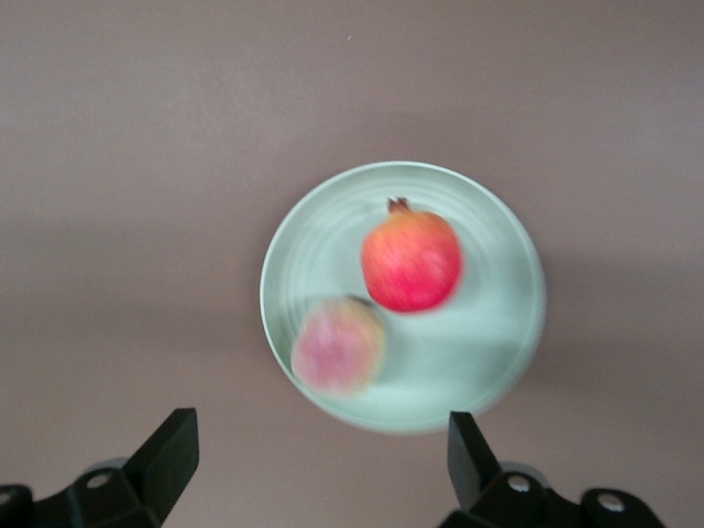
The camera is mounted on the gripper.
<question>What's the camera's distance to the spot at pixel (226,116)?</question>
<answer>The depth of the spot at pixel (226,116) is 35.4 centimeters.</answer>
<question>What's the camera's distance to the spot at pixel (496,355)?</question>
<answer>The depth of the spot at pixel (496,355) is 35.8 centimeters.</answer>
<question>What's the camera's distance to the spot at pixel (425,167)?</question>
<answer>The depth of the spot at pixel (425,167) is 32.8 centimeters.</answer>
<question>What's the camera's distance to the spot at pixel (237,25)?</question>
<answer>The depth of the spot at pixel (237,25) is 33.9 centimeters.</answer>
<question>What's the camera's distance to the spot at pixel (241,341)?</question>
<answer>The depth of the spot at pixel (241,341) is 39.2 centimeters.</answer>
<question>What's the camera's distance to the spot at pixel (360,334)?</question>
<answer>The depth of the spot at pixel (360,334) is 32.0 centimeters.</answer>
